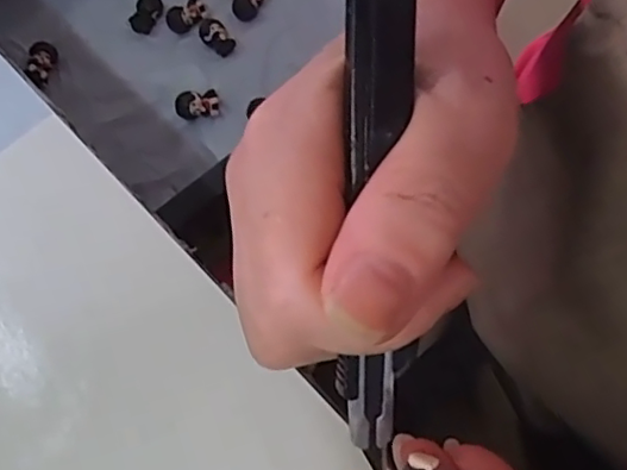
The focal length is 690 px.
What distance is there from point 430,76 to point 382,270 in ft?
0.167

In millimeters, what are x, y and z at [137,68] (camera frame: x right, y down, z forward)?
(-167, -159, 649)

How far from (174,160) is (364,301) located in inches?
19.97

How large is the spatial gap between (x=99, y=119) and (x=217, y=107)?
10.7 centimetres

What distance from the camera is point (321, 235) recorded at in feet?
0.468

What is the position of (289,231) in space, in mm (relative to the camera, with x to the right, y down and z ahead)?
(-5, -1, 142)

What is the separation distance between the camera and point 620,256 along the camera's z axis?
220 mm

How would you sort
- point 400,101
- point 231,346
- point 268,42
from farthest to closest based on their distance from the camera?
point 268,42, point 231,346, point 400,101

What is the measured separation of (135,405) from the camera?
23.2cm

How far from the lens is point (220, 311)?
24.3cm

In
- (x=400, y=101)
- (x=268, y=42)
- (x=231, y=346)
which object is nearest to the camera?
(x=400, y=101)

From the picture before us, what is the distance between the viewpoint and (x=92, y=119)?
0.619 metres

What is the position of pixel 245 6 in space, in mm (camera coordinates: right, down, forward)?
(-66, -223, 662)

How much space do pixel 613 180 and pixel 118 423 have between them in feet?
0.572

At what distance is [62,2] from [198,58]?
153 millimetres

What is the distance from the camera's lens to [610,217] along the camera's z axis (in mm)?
210

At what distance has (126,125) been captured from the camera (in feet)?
2.037

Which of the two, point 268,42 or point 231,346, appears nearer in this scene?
point 231,346

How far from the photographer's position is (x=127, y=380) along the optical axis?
234mm

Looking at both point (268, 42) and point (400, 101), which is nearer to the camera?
point (400, 101)

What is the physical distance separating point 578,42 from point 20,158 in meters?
0.210

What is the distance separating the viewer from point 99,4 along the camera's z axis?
0.686 meters
